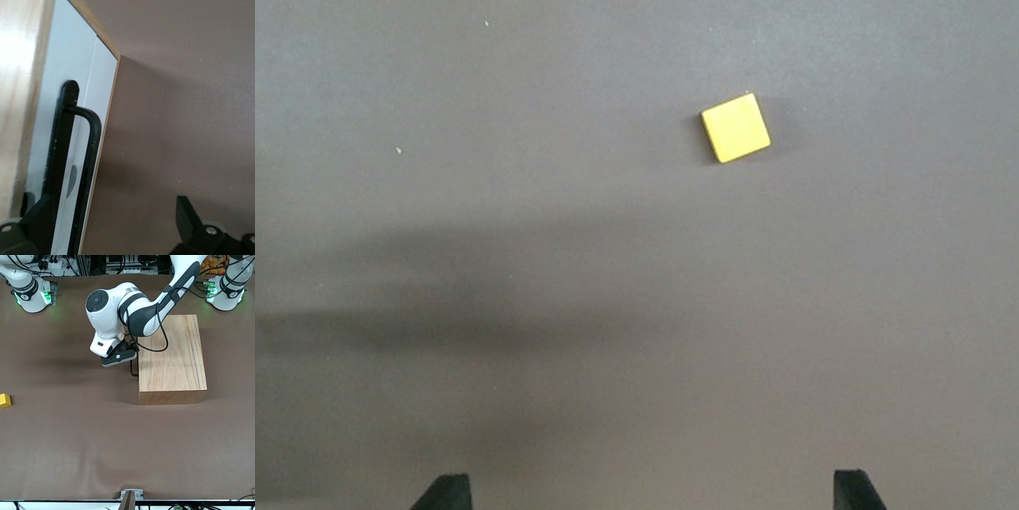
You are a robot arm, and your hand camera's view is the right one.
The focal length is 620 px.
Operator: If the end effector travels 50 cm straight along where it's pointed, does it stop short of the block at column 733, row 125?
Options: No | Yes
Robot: No
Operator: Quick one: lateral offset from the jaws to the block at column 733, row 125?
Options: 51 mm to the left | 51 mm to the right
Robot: 51 mm to the right
